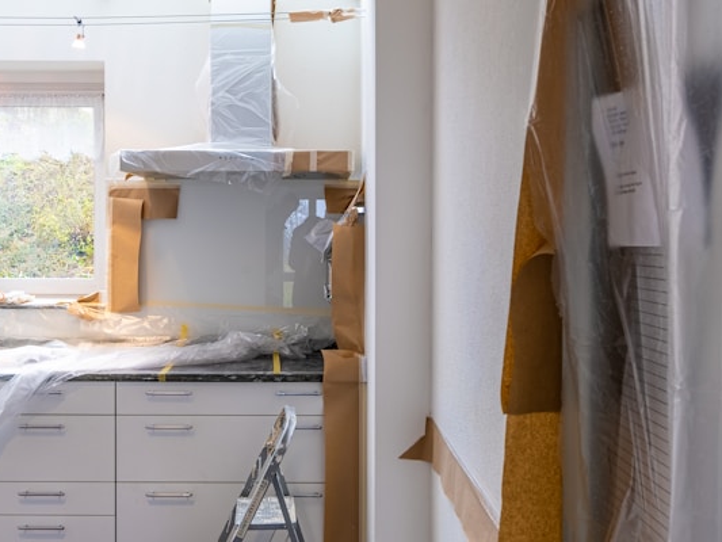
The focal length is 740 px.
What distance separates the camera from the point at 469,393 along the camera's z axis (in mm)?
1379

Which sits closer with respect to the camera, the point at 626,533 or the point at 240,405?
the point at 626,533

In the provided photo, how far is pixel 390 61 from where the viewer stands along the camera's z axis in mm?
1918

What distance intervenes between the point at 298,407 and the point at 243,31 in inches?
53.5

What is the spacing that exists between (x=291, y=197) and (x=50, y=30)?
118 cm

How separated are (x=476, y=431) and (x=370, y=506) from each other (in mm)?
962

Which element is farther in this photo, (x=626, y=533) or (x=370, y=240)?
(x=370, y=240)

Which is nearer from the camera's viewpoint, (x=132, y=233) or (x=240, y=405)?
(x=240, y=405)

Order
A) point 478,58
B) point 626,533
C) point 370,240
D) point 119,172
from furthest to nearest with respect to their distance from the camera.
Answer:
point 119,172 > point 370,240 > point 478,58 > point 626,533

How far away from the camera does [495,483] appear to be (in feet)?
3.83

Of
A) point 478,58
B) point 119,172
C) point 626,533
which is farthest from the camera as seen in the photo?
point 119,172

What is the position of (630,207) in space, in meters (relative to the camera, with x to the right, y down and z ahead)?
(0.20, -0.05, 0.59)

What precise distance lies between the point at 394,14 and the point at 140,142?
1.40 metres

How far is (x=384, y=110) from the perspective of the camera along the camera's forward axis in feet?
6.29

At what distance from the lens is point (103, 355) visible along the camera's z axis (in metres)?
2.61

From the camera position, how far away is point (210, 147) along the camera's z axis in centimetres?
258

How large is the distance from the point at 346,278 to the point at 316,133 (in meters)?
0.73

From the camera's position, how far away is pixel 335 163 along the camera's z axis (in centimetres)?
259

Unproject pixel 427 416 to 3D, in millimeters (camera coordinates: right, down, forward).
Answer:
(171, 380, 1961)

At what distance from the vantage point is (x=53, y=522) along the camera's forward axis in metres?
2.36

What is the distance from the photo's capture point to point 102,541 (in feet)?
7.80

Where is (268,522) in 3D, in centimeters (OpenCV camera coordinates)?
(-27, 73, 214)

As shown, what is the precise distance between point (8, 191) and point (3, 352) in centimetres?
84
